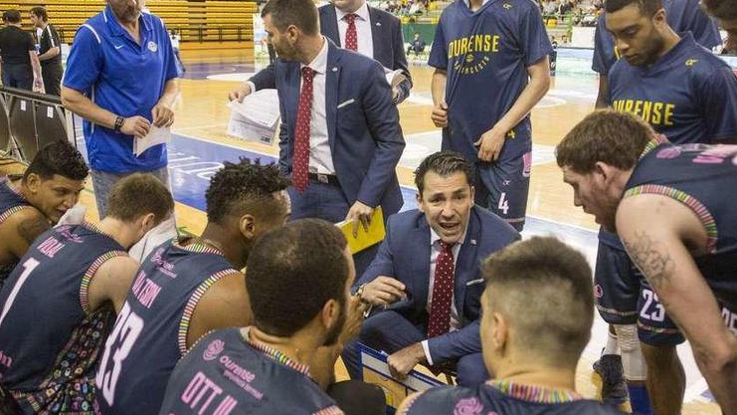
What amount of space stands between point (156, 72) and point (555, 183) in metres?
4.62

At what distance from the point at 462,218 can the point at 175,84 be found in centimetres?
219

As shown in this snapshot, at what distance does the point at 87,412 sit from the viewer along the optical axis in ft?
7.73

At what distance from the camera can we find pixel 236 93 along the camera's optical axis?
3.75m

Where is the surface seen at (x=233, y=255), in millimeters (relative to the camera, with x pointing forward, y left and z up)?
(2367, 468, -166)

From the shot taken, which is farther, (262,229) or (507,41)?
(507,41)

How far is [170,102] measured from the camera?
395 cm

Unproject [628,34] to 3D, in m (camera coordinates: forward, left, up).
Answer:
(2.78, -1.05, 0.70)

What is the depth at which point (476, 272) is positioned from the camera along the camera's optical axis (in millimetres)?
2688

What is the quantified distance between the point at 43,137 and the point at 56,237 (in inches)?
218

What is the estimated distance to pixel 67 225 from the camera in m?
2.46

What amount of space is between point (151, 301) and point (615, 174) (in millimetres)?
1344

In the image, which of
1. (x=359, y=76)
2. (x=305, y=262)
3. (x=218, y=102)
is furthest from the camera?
(x=218, y=102)

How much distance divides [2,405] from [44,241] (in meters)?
0.58

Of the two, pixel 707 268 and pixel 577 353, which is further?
pixel 707 268

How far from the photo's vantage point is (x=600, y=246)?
2.97 metres

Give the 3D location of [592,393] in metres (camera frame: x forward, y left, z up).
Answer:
(3.23, -1.07, -0.89)

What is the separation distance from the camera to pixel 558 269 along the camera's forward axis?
4.49 feet

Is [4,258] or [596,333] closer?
[4,258]

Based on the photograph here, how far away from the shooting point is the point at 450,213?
2689mm

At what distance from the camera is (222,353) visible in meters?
1.53

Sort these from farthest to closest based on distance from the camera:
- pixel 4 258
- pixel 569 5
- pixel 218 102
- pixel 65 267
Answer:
1. pixel 569 5
2. pixel 218 102
3. pixel 4 258
4. pixel 65 267

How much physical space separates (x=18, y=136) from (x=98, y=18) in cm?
498
